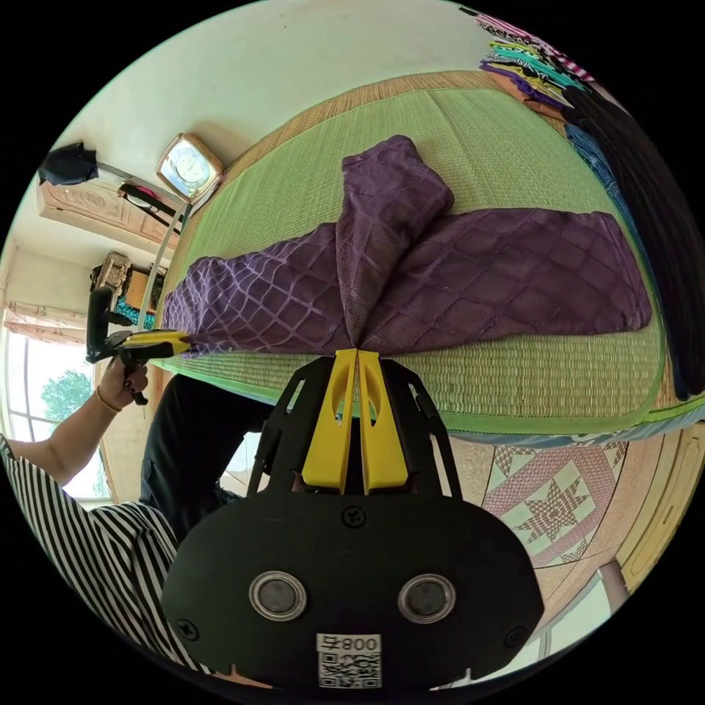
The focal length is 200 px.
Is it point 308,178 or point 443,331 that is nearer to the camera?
point 443,331

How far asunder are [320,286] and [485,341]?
157 mm

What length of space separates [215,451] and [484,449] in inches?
29.51

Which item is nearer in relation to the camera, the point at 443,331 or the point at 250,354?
the point at 443,331

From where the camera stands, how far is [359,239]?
16.2cm

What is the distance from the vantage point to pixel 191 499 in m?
0.253

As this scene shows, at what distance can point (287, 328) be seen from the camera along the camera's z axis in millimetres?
208

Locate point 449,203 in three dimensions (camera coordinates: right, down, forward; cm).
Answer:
(9.2, -15.3, 15.2)

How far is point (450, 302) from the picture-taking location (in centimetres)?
14.7

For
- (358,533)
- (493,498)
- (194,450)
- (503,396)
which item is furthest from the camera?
(493,498)

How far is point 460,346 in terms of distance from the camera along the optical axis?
0.488 feet

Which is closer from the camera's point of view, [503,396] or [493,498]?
[503,396]

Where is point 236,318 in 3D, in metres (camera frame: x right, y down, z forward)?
(-0.157, -0.058, 0.247)

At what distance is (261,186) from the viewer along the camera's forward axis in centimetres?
33.8

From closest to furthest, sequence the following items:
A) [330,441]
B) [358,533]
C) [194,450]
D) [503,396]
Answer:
[358,533] → [330,441] → [503,396] → [194,450]

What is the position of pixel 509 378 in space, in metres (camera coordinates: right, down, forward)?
(0.115, 0.012, 0.127)

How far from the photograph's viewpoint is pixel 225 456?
0.362 meters

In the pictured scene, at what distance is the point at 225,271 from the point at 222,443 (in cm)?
33.5

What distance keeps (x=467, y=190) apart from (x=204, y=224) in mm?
747

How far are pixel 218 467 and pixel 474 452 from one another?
2.370 ft

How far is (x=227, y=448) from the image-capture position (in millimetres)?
370

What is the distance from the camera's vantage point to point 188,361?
34.8cm

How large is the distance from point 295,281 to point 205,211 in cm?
72.1
